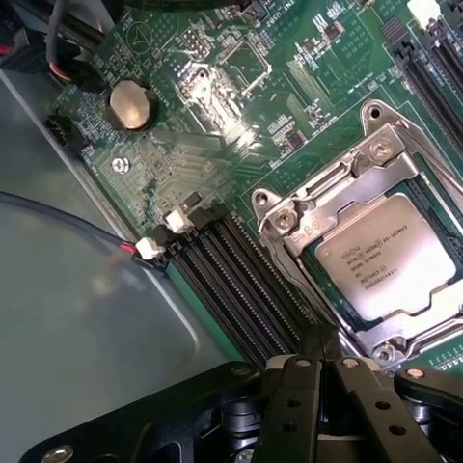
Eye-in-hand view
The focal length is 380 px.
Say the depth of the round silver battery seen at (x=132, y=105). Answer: 16.2 cm.
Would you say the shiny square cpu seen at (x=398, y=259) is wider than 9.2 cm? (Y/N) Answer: N.
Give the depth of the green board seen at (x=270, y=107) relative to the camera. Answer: 15.2 cm.
